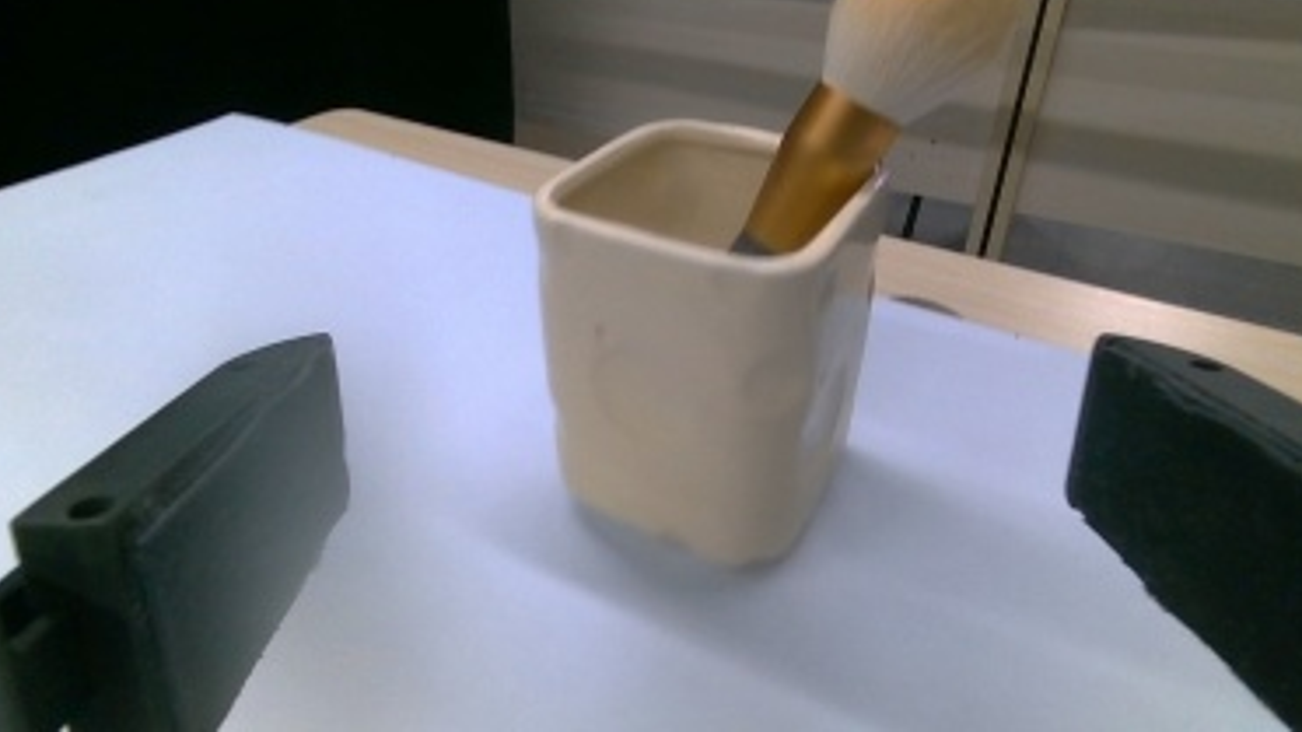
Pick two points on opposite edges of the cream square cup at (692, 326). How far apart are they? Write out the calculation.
Physical size ~ 12.7 cm
Opposite edges: (665, 537), (719, 128)
Size in the image = sqrt((719 - 665)**2 + (537 - 128)**2) = 413 px
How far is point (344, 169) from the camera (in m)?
0.502
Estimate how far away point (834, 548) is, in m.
0.235
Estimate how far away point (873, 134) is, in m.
0.198
